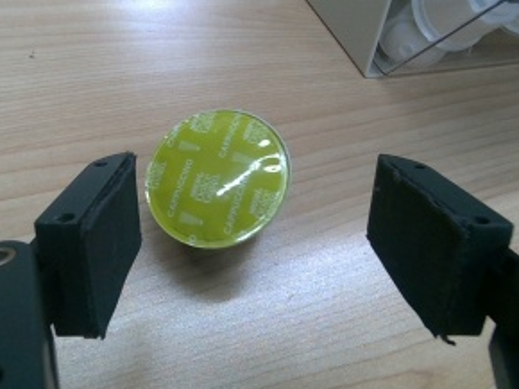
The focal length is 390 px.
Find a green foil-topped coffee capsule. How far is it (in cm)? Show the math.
Position in the image: (221, 178)
Opposite edges: (217, 112), (217, 248)
Size in pixels = 248 − 112 = 136 px
True size ≈ 4.7 cm
Depth = focal length × true size / size in pixels = 390 × 4.7 / 136 = 13.5 cm
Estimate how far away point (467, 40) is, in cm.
20.9
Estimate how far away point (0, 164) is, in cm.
17.0
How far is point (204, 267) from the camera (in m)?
0.155
